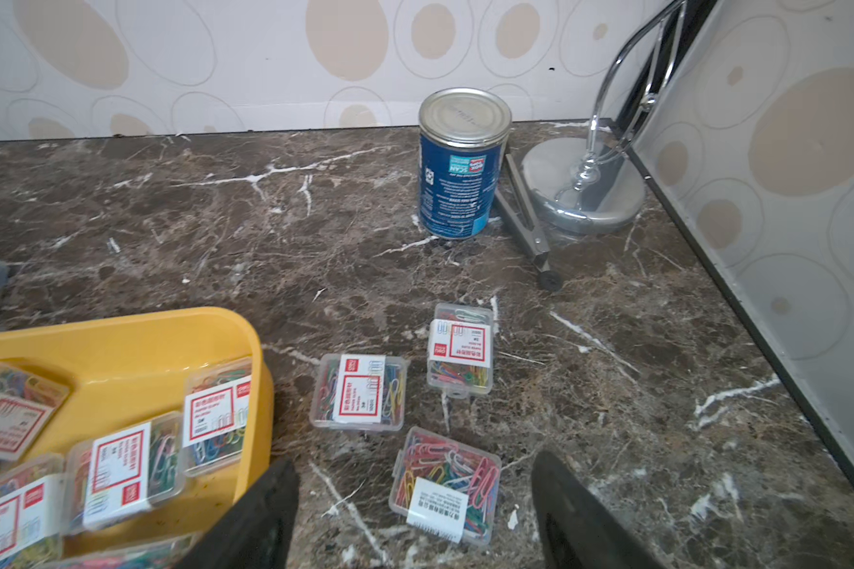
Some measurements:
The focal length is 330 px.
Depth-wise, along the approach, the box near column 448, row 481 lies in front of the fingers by 7.9 centimeters.
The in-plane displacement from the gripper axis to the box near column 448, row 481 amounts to 2.2 centimeters to the right and 11.7 centimeters down.
